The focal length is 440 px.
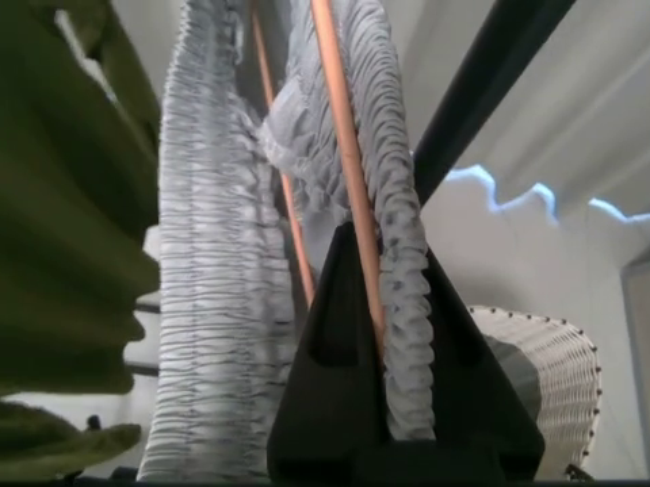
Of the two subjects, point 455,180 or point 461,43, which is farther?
point 455,180

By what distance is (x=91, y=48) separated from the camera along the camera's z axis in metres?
0.415

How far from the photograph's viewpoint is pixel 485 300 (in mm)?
1230

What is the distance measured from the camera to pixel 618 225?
4.551 ft

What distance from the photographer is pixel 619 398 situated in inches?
46.71

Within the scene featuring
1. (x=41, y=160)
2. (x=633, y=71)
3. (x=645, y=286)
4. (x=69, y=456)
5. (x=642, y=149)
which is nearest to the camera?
(x=41, y=160)

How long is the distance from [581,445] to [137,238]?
0.716m

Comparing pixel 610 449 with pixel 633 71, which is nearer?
pixel 633 71

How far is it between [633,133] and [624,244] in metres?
0.528

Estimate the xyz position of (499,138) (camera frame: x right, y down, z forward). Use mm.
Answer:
(459, -277, 1134)

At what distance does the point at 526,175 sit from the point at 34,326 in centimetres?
120.0

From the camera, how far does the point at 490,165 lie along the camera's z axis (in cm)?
126.6

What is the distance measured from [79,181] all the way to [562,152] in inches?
43.31

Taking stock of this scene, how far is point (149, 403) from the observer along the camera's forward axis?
3.364 feet

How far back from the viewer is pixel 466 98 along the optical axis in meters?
0.166

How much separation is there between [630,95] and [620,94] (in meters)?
0.021

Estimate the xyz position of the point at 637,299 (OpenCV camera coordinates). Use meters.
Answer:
(0.952, 0.172, 1.284)

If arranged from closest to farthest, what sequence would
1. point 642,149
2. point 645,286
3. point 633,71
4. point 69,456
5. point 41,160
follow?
point 41,160
point 69,456
point 633,71
point 642,149
point 645,286

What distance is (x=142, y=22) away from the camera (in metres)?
0.987

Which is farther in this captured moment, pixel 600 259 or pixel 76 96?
pixel 600 259

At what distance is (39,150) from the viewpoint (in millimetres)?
375

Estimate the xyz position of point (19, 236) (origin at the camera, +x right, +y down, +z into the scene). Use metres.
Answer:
(-0.257, -0.006, 0.370)

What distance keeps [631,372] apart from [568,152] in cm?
67.7
